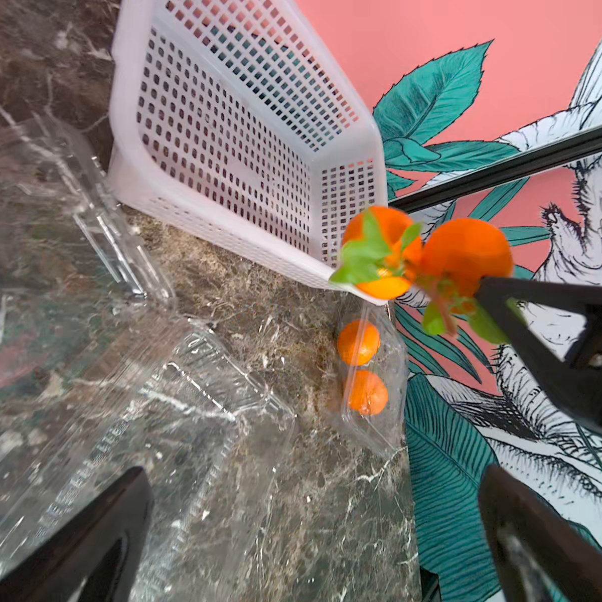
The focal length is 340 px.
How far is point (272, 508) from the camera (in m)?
0.35
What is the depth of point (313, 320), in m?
0.47
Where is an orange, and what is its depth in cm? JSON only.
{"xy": [358, 341], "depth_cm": 44.6}
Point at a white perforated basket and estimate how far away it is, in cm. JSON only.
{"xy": [248, 153], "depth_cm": 40.4}
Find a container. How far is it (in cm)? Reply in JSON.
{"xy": [27, 372], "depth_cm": 21.2}
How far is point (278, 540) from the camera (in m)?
0.35
